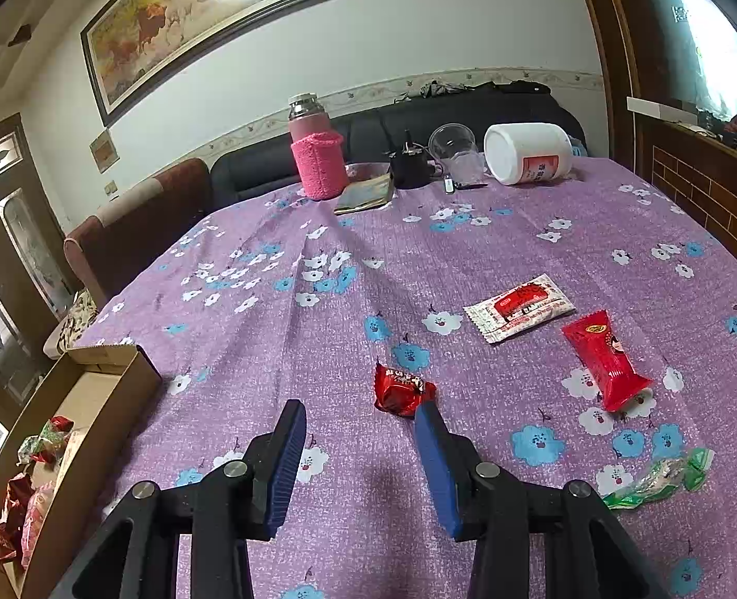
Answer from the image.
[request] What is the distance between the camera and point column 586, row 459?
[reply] roughly 11.1 cm
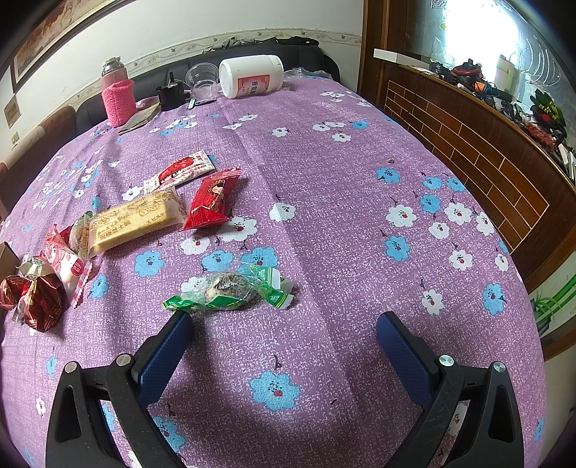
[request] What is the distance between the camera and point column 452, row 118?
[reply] roughly 50.6 cm
